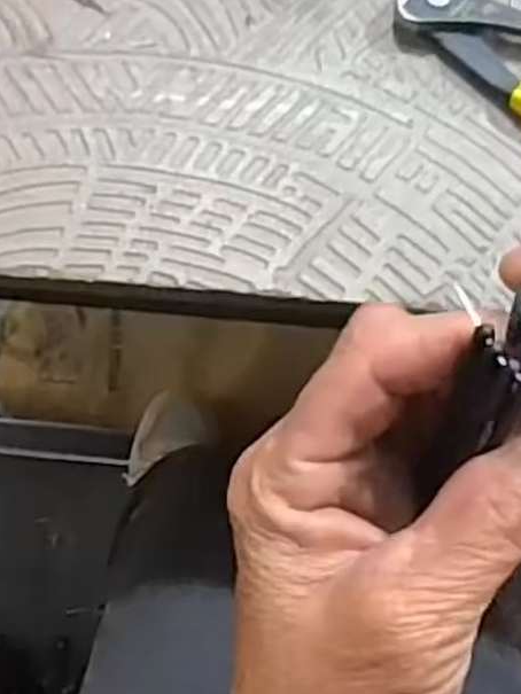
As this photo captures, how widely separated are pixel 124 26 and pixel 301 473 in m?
0.241

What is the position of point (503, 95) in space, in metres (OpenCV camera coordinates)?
(0.097, -0.101, 0.338)

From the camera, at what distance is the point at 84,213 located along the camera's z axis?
0.328 metres

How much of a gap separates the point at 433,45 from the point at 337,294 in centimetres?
11.6

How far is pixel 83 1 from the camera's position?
14.08 inches

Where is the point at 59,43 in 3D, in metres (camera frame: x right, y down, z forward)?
(-0.082, -0.124, 0.352)

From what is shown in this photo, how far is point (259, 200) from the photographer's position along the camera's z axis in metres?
0.329

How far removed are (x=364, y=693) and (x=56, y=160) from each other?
238mm

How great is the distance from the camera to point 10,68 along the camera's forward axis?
34.9 cm

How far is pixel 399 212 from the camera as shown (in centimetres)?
32.6

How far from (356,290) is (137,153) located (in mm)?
101

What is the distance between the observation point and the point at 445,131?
1.103 feet

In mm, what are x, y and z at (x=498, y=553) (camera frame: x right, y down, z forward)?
(46, 40, 168)

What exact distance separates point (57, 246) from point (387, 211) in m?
0.124

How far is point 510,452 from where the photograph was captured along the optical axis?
17.4 cm

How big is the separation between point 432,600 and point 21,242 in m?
0.219

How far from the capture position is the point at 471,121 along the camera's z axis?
13.26 inches

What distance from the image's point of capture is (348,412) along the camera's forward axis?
0.594 feet
